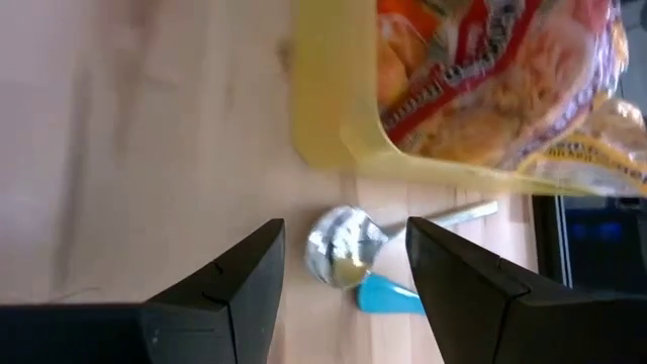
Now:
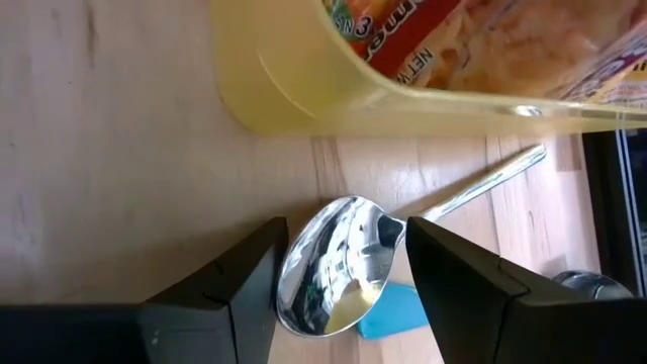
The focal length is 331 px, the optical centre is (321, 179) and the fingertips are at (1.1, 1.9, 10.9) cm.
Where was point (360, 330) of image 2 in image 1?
[358, 303]
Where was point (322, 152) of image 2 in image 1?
[346, 183]
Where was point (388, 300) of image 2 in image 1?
[374, 286]
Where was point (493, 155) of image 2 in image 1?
[461, 201]
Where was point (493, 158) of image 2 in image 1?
[461, 203]
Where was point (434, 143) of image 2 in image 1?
[418, 187]
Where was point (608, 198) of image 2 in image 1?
[549, 247]
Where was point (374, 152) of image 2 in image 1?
[379, 187]
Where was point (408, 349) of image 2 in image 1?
[389, 326]
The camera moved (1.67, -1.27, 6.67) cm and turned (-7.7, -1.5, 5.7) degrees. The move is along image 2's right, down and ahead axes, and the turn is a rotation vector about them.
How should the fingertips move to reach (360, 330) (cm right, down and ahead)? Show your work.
Same point in image 1: (358, 303)
Lens distortion: small
Without the rotation = (358, 303) rotated by (7.7, 1.5, -5.7) degrees = (375, 250)
Shift in y = 250 - 330 = -80 px
Pixels from centre = 250 - 179 = 71 px
Depth = (focal length · move down - pixels from centre · move ahead) / shift = (331 · (-1.27) - 71 · 6.67) / (-80) = (-420.37 - 473.57) / (-80) = -893.94 / (-80) = 11.2 cm
Right of the camera = (x - centre x) · depth / focal length = (360 - 321) · 11.2 / 331 = 1.3 cm
Down from the camera = (y - centre y) · depth / focal length = (330 - 179) · 11.2 / 331 = 5.1 cm
From the fingertips = (right, down, depth) - fingertips = (1.3, 5.1, 11.2) - (1.1, 1.9, 10.9) = (0.2, 3.2, 0.3) cm
Between the fingers? no
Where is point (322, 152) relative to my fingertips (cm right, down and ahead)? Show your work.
Same point in image 1: (346, 183)
Lens distortion: small
Without the rotation = (346, 183) rotated by (7.7, 1.5, -5.7) degrees = (353, 135)
Shift in x = 353 - 322 = 31 px
Pixels from centre = 353 - 321 = 32 px
Depth = (focal length · move right - pixels from centre · move ahead) / shift = (331 · 1.67 - 32 · 6.67) / 31 = (552.77 - 213.44) / 31 = 339.33 / 31 = 10.9 cm
Right of the camera = (x - centre x) · depth / focal length = (322 - 321) · 10.9 / 331 = 0.0 cm
Down from the camera = (y - centre y) · depth / focal length = (152 - 179) · 10.9 / 331 = -0.9 cm
From the fingertips = (right, down, depth) - fingertips = (0.0, -0.9, 10.9) - (1.1, 1.9, 10.9) = (-1.1, -2.8, 0.0) cm
Between the fingers? no
